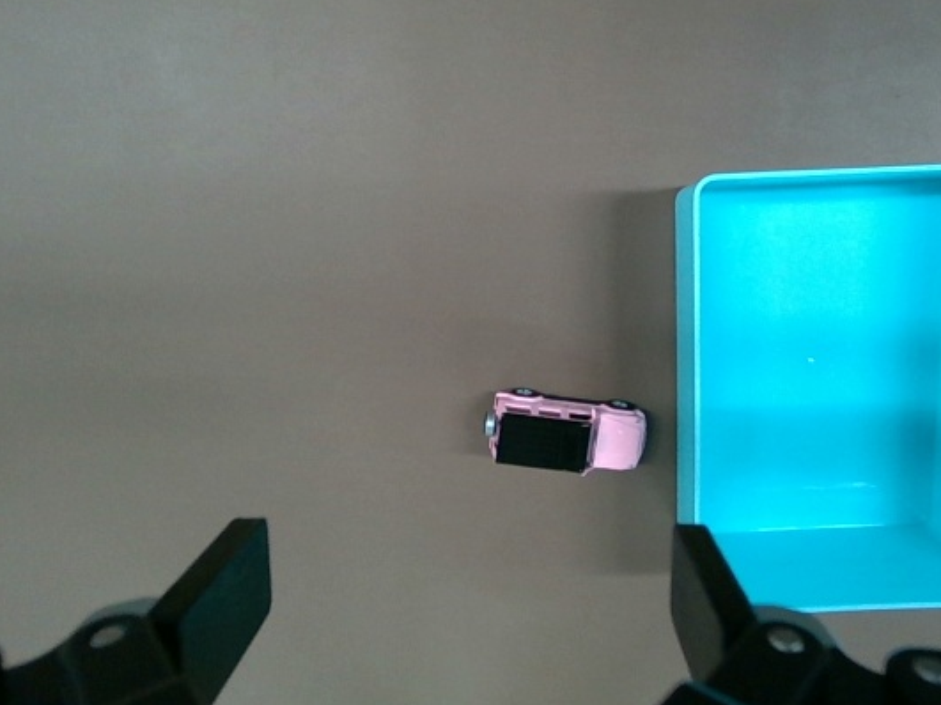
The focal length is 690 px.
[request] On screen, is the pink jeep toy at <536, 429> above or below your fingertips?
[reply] The pink jeep toy at <536, 429> appears above the fingertips in the photo.
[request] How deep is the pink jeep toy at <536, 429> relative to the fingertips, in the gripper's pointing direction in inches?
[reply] It's 14.0 in.
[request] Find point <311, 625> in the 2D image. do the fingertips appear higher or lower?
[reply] In the 2D image, the fingertips appear higher than point <311, 625>.
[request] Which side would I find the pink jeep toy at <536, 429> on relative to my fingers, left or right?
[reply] Right.
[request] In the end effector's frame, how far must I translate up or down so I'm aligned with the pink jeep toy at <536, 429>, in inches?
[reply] You'd move 3.6 in down.
